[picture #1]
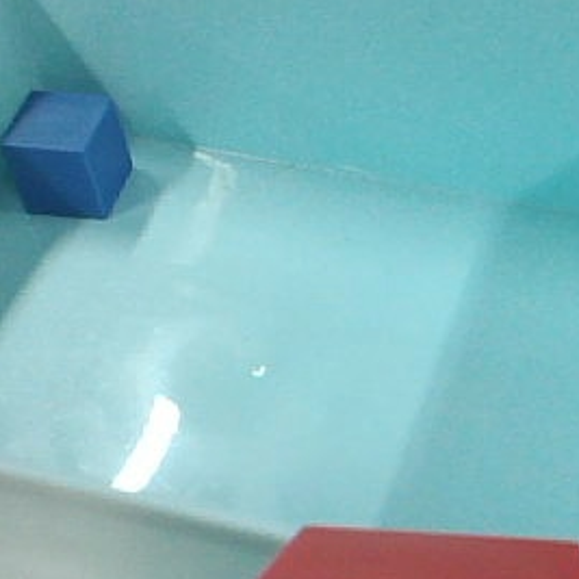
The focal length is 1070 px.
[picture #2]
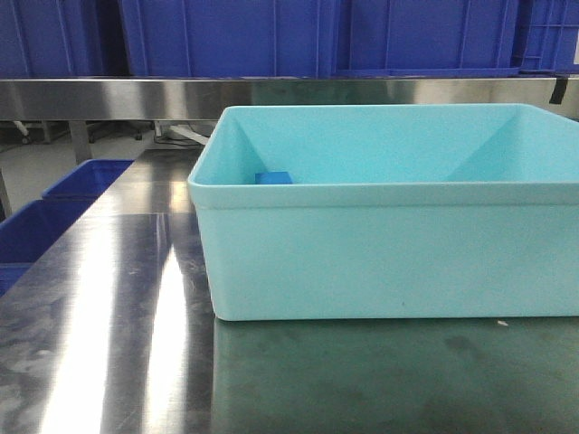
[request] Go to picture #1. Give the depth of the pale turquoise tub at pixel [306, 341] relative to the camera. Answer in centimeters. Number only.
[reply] 39.6
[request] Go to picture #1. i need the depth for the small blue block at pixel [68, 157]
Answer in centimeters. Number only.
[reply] 41.6
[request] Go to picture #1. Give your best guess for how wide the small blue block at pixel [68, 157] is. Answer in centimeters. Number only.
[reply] 4.9
